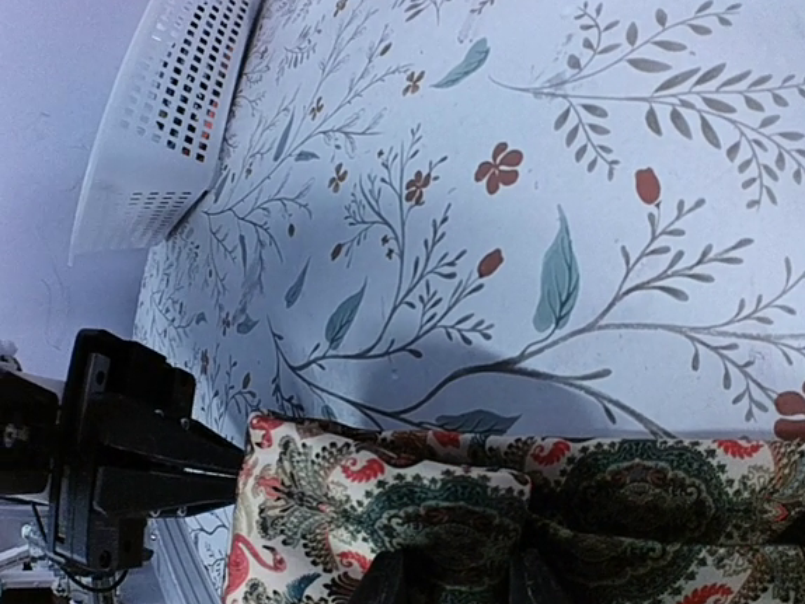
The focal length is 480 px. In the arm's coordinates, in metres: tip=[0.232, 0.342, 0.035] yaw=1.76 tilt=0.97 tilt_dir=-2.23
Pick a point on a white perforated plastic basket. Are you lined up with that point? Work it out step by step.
White perforated plastic basket: at (154, 156)
Going straight down, the gripper lands at: (457, 569)
Offset right in the image ≈ -0.254 m
Offset up in the image ≈ 0.217 m
Image right, in the arm's axes = (cos(yaw), sin(yaw)) = (cos(1.76), sin(1.76)) = (-0.188, 0.982)
Image up, in the arm's axes = (-sin(yaw), cos(yaw)) = (-0.982, -0.188)
Move = offset right × image right + offset up × image up = -0.254 × (-0.188, 0.982) + 0.217 × (-0.982, -0.188) = (-0.165, -0.290) m
Goal = tip + move = (0.232, 0.342) + (-0.165, -0.290) = (0.067, 0.052) m
Distance to move = √((-0.165)² + (-0.290)²) = 0.334 m
Lined up (within 0.02 m)? 0.334 ≥ 0.02, so no
